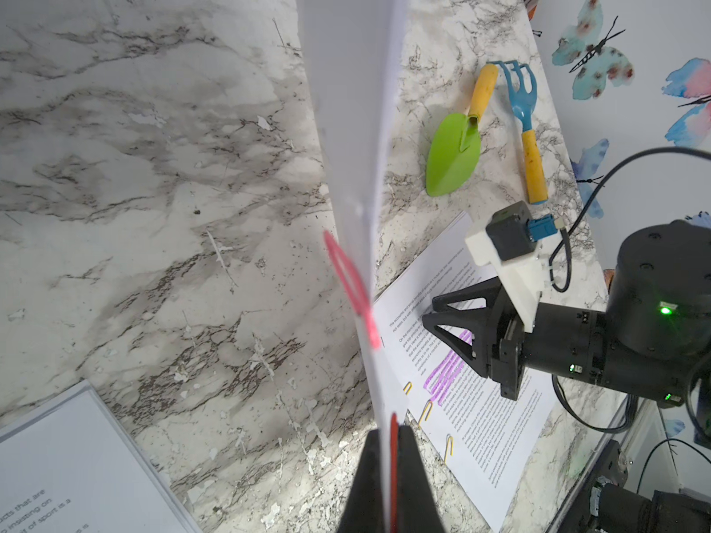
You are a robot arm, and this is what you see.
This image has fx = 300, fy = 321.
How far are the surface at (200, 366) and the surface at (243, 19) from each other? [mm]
Approximately 279 millimetres.
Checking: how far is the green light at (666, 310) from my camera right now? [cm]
15.0 centimetres, roughly.
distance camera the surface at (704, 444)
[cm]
16.2 centimetres or so.
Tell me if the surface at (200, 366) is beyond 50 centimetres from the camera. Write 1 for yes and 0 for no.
0
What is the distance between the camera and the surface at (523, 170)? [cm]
The depth is 44.6 centimetres.
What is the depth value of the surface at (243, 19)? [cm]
The surface at (243, 19) sits about 27.8 centimetres away.
